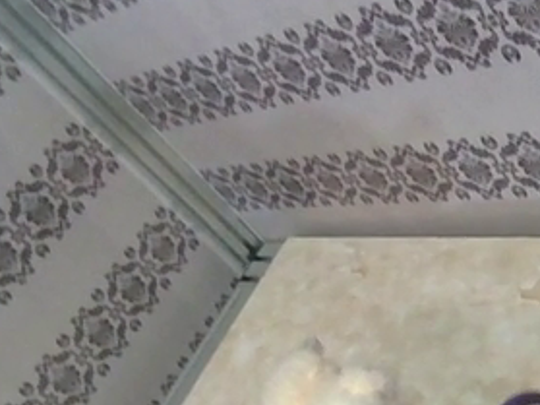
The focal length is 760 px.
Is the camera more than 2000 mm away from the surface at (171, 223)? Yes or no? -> No
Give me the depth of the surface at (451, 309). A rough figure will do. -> 632 mm
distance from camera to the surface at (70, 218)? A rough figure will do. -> 847 mm
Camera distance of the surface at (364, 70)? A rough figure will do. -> 606 mm
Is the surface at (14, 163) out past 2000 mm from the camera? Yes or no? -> No
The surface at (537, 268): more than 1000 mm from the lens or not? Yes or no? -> No
